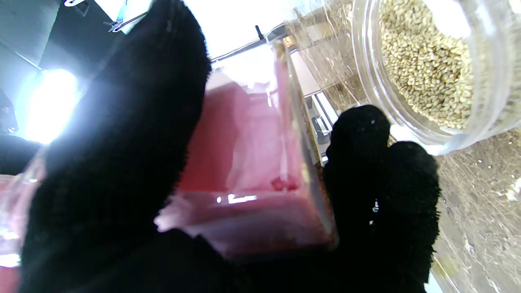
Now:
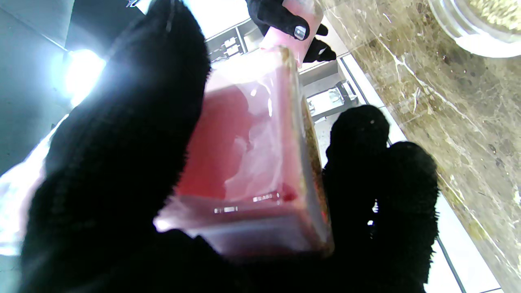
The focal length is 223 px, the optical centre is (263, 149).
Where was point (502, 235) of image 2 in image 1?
[460, 278]
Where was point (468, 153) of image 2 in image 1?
hidden
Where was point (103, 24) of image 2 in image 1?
[83, 45]
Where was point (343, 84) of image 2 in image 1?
[317, 120]
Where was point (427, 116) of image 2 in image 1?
hidden
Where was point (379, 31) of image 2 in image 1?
[345, 79]
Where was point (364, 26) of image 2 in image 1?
[332, 72]
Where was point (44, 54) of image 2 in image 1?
[16, 73]
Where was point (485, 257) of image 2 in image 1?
out of view
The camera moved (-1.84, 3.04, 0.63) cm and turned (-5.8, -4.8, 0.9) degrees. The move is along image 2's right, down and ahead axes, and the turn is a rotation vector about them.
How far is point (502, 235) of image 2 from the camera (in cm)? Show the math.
Match in image 1: (460, 278)
Lens distortion: too large to triangulate
Depth by eye ≈ 29.5 cm
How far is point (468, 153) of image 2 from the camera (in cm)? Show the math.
Match in image 1: hidden, so can't triangulate
Depth by eye ≈ 29.9 cm
